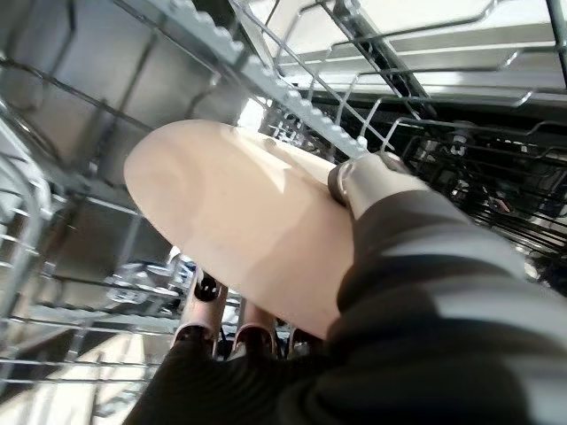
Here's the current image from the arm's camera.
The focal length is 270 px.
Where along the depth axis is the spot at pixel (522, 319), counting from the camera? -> 1.8 in
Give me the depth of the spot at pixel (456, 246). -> 2.0 in
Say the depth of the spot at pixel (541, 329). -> 1.7 in
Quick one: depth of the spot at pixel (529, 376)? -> 1.5 in
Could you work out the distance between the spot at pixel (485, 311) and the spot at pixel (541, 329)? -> 0.3 in
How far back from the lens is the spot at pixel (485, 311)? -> 1.8 in
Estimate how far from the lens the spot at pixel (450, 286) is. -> 1.9 in
